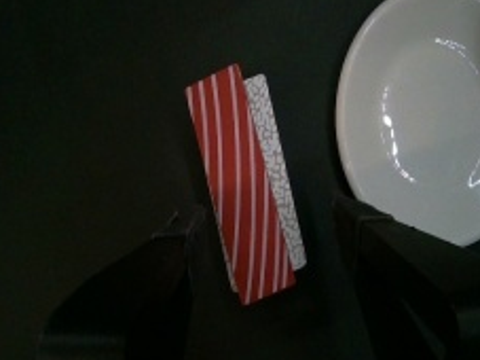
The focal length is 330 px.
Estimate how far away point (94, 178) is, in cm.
17.6
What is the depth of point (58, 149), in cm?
17.8
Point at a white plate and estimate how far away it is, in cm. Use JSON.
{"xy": [436, 109], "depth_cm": 17.0}
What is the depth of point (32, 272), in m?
0.17
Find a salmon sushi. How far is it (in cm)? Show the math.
Pixel: (246, 183)
Edges: (210, 191), (286, 173)
Apparent size = √((286 - 210)² + (191 - 173)²) = 78 px
Real size ≈ 3.7 cm
Depth = focal length × real size / apparent size = 330 × 3.7 / 78 = 15.7 cm
